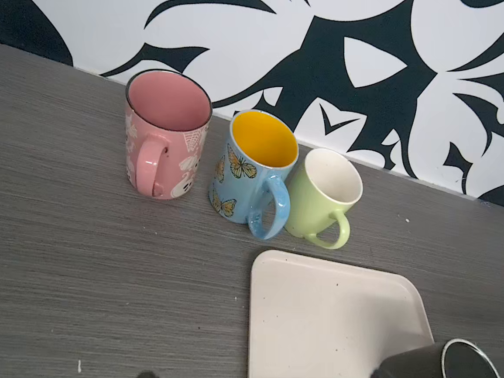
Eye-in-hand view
**When the green mug at [332, 186] is pulled away from the pink ghost-print mug at [169, 104], which side of the green mug at [332, 186] goes first, left or right?**
right

**If the camera photo were rotated 360 degrees, which side of the black mug at [448, 373] would the green mug at [332, 186] appear on: right or left?**
left

**Which vertical edge of the picture, left or right, is furthest from the tray at [335, 315]?**
left

**With left and right reversed by mistake, which of the pink ghost-print mug at [169, 104] or the black mug at [448, 373] would be picked as 'the one on the right'?**
the pink ghost-print mug

**If the robot turns its camera a little to the left, does the tray at [335, 315] move toward the middle of the view?**
no

